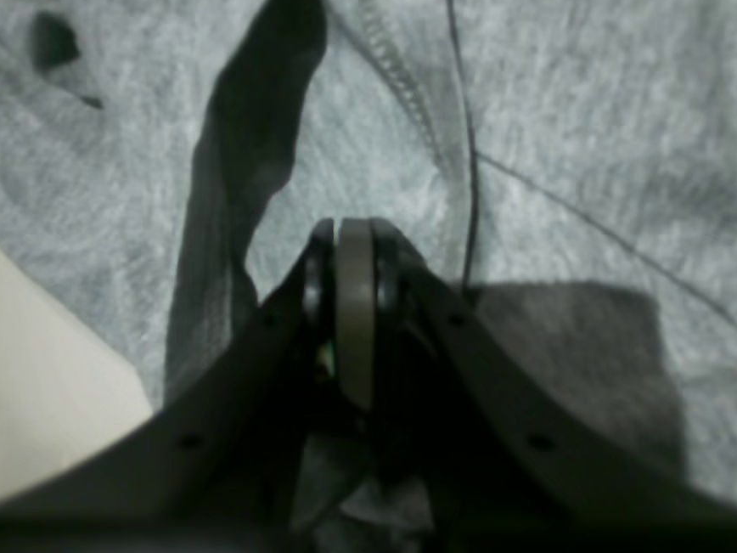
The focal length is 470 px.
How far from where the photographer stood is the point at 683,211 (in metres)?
0.104

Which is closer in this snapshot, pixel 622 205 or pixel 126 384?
pixel 622 205

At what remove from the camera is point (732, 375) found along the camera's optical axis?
103mm

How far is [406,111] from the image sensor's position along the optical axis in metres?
0.115

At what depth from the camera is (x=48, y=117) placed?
14.2 centimetres

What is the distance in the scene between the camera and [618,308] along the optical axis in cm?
11.0

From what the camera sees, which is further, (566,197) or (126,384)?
(126,384)

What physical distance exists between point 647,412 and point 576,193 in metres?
0.052

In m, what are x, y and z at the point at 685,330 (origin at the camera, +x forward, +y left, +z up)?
(0.107, -0.072, -0.012)

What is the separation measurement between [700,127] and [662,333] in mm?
46

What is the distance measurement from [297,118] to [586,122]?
7.1 cm

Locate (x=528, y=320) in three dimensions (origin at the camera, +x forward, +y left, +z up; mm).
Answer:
(113, -39, -11)

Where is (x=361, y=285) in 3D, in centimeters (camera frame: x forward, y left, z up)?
(9.3, 0.1, -0.2)

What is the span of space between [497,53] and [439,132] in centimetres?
2.2

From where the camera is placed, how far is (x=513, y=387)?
6.8 cm

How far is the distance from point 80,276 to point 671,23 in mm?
169

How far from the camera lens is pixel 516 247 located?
0.369ft

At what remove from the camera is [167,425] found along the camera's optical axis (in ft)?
0.197

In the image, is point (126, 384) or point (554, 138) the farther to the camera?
point (126, 384)

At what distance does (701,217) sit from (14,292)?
0.211 m

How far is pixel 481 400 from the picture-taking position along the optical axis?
0.064 m
